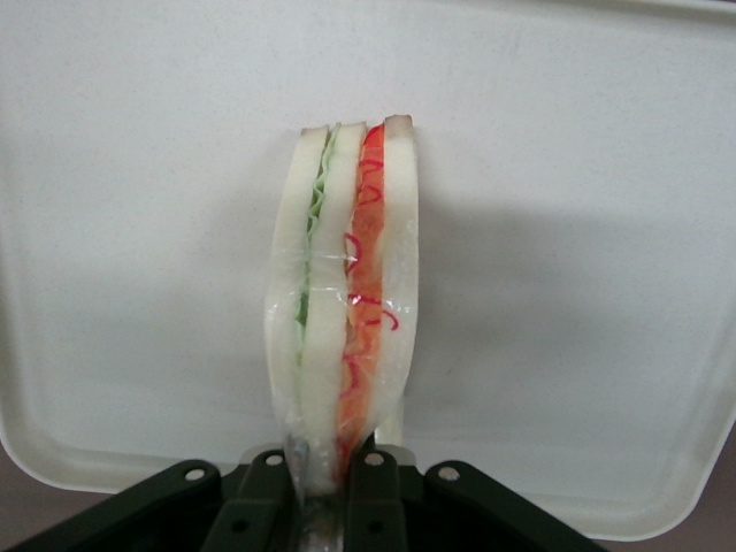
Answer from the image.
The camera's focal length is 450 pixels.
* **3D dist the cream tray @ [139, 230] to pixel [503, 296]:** 17 centimetres
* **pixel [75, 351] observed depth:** 23 centimetres
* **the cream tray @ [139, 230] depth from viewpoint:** 21 centimetres
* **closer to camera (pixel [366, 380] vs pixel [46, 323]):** pixel [366, 380]
